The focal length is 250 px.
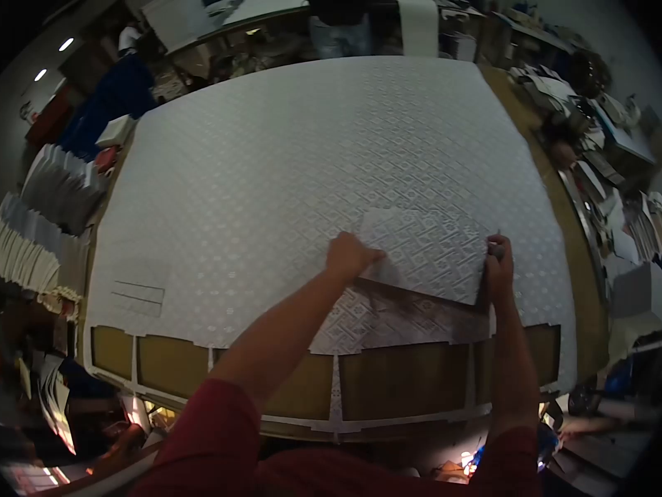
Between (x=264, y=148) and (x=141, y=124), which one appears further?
(x=141, y=124)

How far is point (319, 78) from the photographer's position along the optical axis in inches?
28.46

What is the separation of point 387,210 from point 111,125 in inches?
54.89

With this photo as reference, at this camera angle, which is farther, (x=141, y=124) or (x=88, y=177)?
(x=141, y=124)

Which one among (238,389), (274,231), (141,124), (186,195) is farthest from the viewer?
(141,124)

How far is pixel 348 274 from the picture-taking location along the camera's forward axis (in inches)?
15.53

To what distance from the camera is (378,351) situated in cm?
45.9

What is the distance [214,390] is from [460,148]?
736 mm

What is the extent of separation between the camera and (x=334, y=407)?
0.43 metres

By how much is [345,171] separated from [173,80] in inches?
173.39

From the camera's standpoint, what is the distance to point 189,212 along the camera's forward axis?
24.73 inches

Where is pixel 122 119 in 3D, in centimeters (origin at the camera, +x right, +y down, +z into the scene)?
(-104.6, -65.0, 83.1)

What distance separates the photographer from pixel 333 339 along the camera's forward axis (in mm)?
476

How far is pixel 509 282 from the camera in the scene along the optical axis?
1.264ft

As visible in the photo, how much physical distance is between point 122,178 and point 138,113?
199.9 cm

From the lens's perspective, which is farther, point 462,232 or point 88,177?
point 88,177

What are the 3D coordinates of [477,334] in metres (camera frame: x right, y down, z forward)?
(0.304, 0.177, 0.439)

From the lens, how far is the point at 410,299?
0.48 m

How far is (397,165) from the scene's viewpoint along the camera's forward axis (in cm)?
59.1

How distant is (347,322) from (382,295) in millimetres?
87

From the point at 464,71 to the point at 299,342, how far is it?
107.9 centimetres

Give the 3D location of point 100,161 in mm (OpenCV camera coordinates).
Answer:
(-1118, -420, 796)

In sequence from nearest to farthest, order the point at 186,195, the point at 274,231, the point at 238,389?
the point at 238,389 → the point at 274,231 → the point at 186,195
